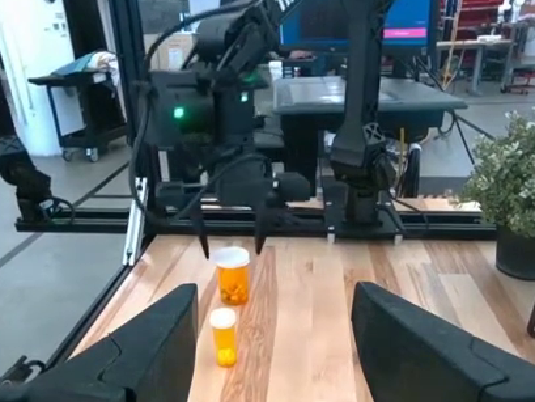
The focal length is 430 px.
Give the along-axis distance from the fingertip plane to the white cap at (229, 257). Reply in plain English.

The remaining forward travel before the fingers are even with the white cap at (229, 257) is 40.5 centimetres.

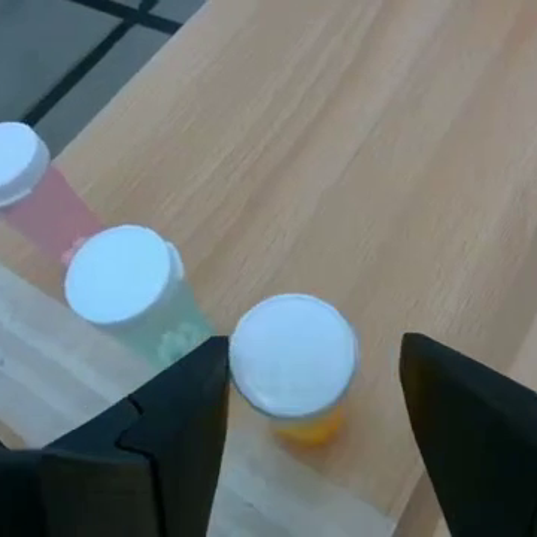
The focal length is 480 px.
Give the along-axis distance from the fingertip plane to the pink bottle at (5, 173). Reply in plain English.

The remaining forward travel before the fingers are even with the pink bottle at (5, 173) is 4.0 centimetres.

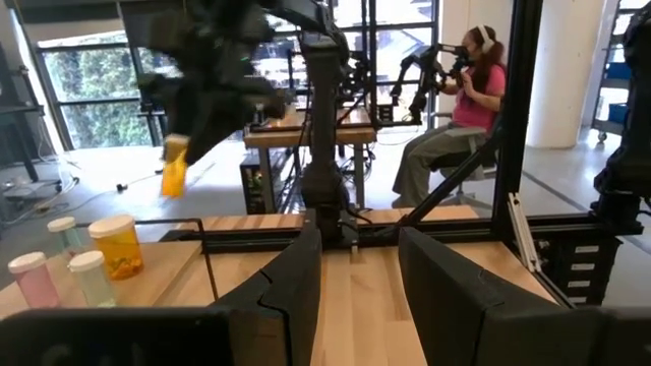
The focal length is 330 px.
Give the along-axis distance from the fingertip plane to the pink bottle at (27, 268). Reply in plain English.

The remaining forward travel before the fingers are even with the pink bottle at (27, 268) is 16.6 centimetres.

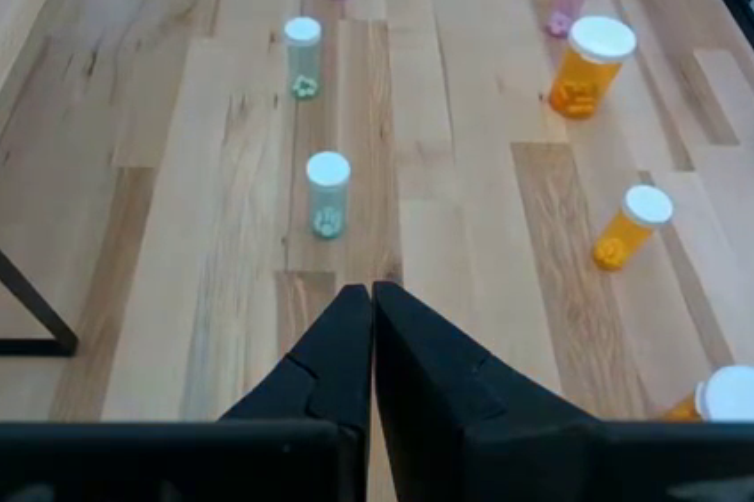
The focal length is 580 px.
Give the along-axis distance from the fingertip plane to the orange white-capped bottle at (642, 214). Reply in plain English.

The remaining forward travel before the fingers are even with the orange white-capped bottle at (642, 214) is 21.3 centimetres.

